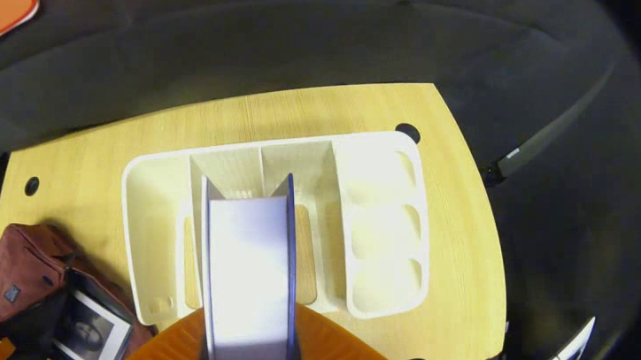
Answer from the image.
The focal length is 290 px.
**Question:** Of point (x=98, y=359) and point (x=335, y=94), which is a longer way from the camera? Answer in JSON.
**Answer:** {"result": "point (x=335, y=94)"}

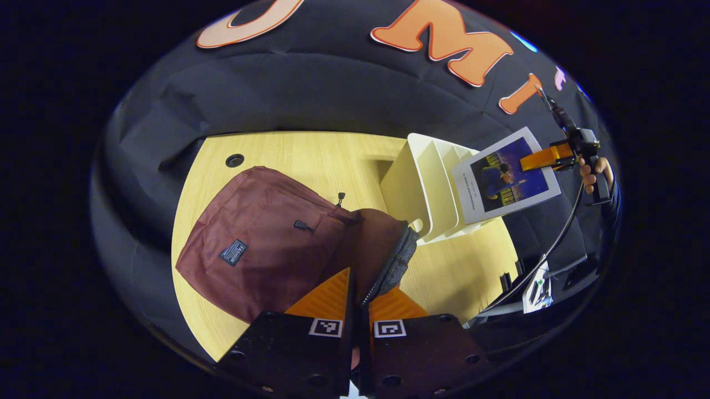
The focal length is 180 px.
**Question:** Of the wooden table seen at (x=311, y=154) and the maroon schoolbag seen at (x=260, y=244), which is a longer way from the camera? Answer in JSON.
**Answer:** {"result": "wooden table"}

